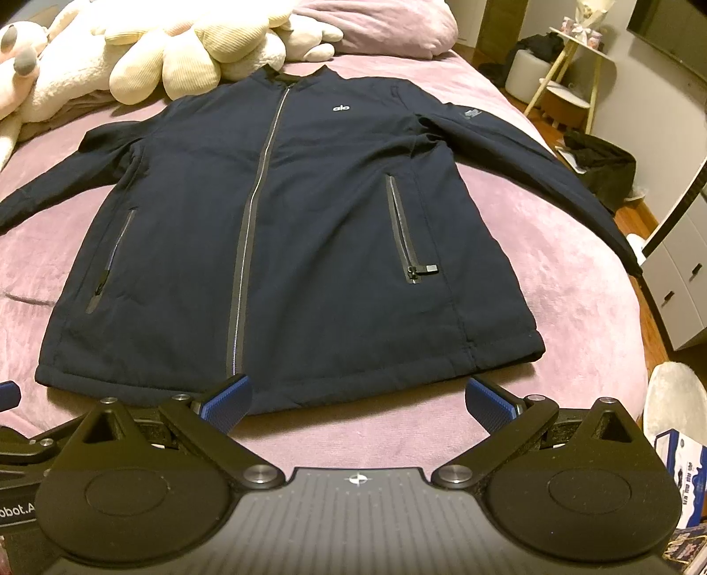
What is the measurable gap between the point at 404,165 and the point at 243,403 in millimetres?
381

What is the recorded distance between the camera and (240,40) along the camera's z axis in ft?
1.701

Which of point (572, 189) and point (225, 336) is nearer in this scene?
point (225, 336)

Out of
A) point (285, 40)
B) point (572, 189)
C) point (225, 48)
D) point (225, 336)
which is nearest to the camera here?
point (225, 336)

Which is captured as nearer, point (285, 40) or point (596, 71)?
point (285, 40)

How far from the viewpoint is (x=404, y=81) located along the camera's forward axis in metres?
0.571

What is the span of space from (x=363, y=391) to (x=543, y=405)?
0.200 metres

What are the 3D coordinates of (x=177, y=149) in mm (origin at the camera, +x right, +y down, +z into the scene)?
(-293, -240, 432)

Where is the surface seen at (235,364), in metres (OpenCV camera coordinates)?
(-0.108, 0.057, 0.270)

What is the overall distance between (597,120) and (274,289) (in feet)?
7.654

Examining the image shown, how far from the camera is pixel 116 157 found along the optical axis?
412 millimetres

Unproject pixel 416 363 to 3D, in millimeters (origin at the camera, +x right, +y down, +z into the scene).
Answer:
(49, 56, 279)

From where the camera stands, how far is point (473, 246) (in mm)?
340

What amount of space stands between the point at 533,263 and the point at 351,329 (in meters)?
0.233

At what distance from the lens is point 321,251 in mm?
328

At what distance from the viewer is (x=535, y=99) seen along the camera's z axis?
1.576 meters

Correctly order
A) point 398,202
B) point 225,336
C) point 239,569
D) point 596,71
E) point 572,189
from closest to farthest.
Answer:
point 239,569 → point 225,336 → point 398,202 → point 572,189 → point 596,71

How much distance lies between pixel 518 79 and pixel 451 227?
2.314 m

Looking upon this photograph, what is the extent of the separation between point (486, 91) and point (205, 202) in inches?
28.90

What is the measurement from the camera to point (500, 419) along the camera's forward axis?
93 mm

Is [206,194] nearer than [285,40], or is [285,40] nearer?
[206,194]

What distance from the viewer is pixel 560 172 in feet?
1.561

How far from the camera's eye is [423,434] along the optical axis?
27.2 cm
